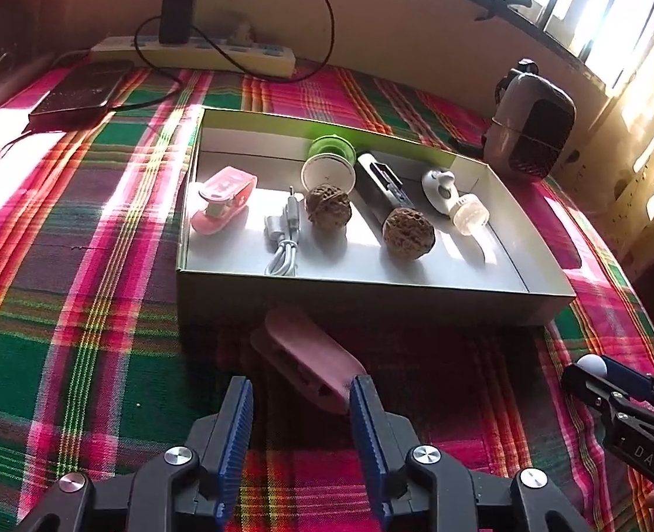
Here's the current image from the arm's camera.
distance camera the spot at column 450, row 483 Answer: 65 mm
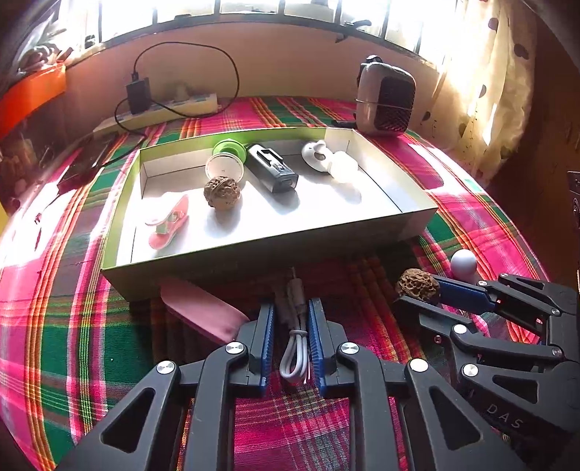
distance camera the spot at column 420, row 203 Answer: 177 mm
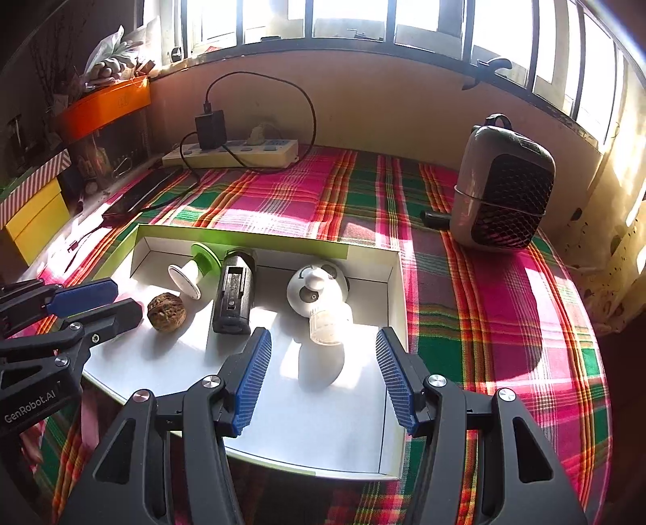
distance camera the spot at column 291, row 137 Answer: 432 mm
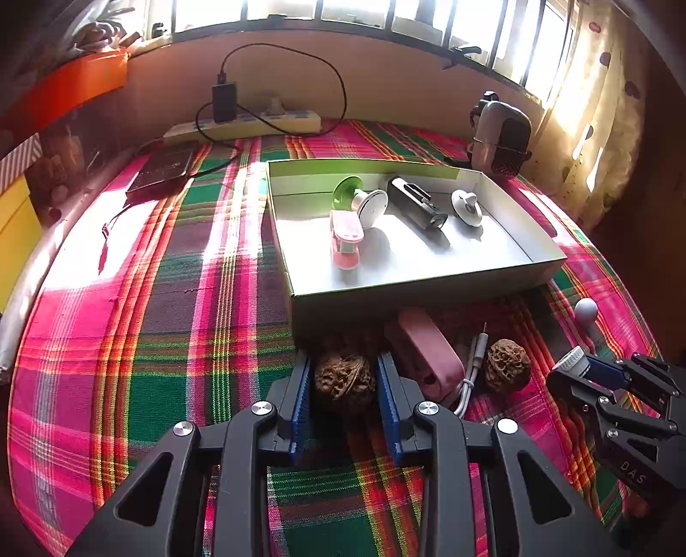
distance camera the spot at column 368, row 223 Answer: 199 mm
